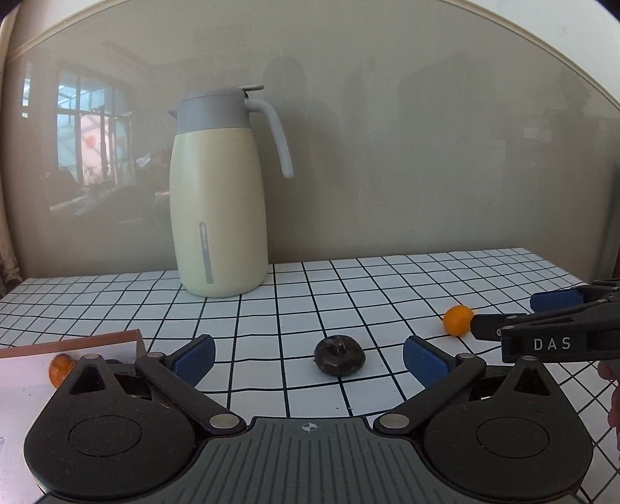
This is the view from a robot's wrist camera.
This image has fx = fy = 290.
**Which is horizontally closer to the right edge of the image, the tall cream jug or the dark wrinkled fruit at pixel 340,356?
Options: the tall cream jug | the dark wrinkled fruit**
the dark wrinkled fruit

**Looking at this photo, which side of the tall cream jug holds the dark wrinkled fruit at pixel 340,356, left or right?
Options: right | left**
right

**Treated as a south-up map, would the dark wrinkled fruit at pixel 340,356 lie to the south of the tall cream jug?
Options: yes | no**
no

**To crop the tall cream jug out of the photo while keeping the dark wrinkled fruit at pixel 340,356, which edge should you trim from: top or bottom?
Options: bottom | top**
top

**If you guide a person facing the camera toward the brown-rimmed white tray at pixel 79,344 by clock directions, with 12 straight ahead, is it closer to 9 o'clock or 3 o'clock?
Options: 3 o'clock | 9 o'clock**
3 o'clock

